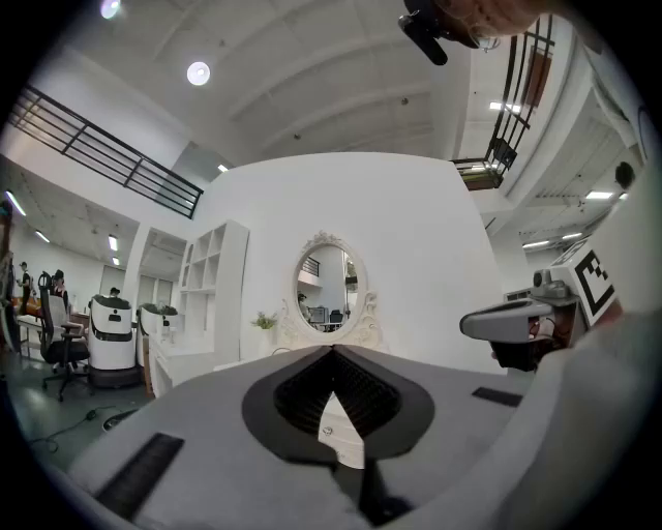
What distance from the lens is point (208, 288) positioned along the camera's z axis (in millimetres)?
1159

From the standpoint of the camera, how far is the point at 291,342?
0.96 m

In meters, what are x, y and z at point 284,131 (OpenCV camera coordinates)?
(-1.290, -3.722, 3.453)

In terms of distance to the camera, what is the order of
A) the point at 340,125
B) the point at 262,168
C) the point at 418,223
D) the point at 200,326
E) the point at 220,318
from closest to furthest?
the point at 418,223 → the point at 220,318 → the point at 200,326 → the point at 262,168 → the point at 340,125

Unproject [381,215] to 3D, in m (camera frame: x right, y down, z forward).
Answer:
(0.328, -0.330, 0.976)

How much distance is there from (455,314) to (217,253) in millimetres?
1789

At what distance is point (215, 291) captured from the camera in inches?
43.24

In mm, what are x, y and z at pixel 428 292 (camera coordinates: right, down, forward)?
(518, 142, 747)

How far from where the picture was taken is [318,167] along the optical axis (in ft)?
4.52

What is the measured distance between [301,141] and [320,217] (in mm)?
4201

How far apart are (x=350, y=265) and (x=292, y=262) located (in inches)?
17.60

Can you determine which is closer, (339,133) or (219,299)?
(219,299)

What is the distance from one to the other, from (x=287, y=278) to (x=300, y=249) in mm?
239

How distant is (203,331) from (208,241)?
3.432ft

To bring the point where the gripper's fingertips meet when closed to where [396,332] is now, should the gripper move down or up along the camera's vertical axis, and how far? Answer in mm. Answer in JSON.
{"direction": "down", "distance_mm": 299}

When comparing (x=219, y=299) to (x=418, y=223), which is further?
(x=219, y=299)

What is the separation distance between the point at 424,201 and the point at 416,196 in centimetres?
6.8

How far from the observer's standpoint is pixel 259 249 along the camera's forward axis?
136.3 cm

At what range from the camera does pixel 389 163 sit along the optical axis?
1078 mm

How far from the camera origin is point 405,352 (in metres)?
0.70

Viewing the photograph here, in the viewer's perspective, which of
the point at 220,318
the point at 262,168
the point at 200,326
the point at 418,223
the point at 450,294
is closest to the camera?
the point at 450,294

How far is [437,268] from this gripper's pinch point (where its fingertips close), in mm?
868

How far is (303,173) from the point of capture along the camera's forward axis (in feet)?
4.70

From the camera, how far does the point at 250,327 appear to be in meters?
1.17

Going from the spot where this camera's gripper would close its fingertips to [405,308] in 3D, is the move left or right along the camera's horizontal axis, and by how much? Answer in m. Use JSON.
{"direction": "right", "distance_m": 0.387}

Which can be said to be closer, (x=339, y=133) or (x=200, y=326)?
(x=200, y=326)

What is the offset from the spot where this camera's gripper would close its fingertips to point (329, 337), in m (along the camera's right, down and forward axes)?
(-0.020, 0.371, 0.756)
